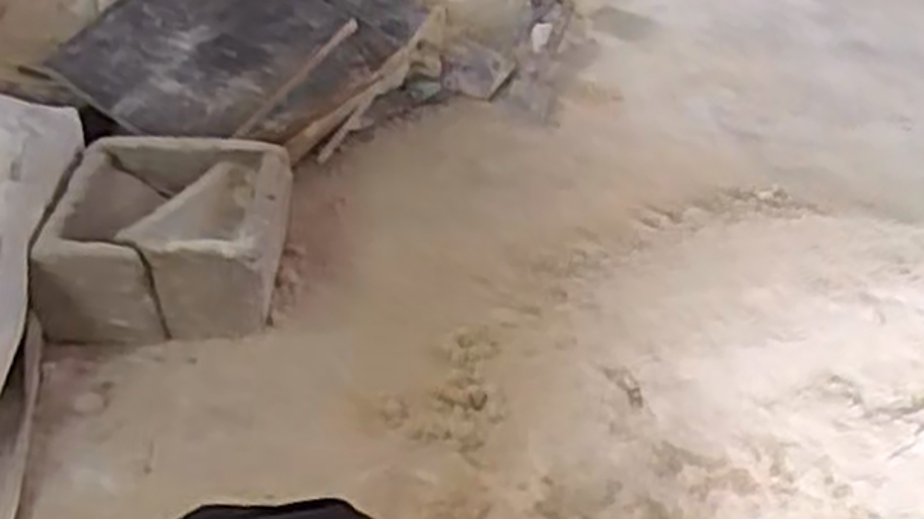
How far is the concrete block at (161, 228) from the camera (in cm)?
105.8
